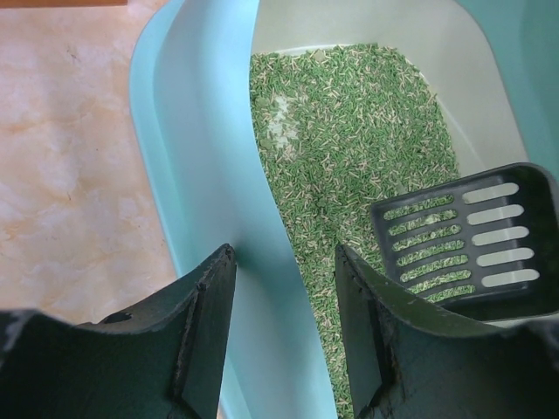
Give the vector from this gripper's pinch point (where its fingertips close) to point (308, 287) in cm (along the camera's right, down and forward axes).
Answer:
(2.1, 4.9, 15.1)

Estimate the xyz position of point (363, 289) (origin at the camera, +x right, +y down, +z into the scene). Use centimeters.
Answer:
(2.2, 2.2, 9.6)

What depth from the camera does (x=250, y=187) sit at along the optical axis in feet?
0.478

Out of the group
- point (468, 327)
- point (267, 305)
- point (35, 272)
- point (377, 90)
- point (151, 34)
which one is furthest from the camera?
point (377, 90)

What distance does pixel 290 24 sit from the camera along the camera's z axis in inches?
11.15

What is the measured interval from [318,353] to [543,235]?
0.174 meters

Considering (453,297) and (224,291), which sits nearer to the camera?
(224,291)

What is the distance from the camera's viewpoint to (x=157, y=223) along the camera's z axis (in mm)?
274

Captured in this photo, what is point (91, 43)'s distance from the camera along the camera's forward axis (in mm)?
265

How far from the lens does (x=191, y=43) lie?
0.502 feet

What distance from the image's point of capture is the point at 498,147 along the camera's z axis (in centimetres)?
34.7

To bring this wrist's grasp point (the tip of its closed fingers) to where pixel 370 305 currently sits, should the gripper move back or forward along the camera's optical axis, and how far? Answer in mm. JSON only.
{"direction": "back", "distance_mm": 62}

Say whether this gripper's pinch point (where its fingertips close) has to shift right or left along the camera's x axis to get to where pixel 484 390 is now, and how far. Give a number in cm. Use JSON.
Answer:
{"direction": "right", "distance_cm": 2.5}

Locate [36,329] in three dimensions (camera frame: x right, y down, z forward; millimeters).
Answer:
(-27, 13, 36)

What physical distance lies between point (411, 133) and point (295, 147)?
0.431ft

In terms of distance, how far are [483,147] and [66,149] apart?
39.1 centimetres

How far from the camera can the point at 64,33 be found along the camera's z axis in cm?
25.9

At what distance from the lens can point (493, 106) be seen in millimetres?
334

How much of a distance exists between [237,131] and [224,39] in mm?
37

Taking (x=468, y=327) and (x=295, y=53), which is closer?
(x=468, y=327)

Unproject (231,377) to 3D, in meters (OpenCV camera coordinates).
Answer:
(-0.029, 0.094, 0.190)

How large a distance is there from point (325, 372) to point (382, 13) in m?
0.308

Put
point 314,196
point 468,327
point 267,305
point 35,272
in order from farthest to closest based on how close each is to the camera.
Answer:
1. point 314,196
2. point 35,272
3. point 267,305
4. point 468,327

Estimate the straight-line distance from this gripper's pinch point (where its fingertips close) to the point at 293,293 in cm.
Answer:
1.7

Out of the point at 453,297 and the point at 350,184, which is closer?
the point at 453,297

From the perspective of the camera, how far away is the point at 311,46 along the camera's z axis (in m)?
0.330

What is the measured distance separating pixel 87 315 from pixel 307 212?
0.639 ft
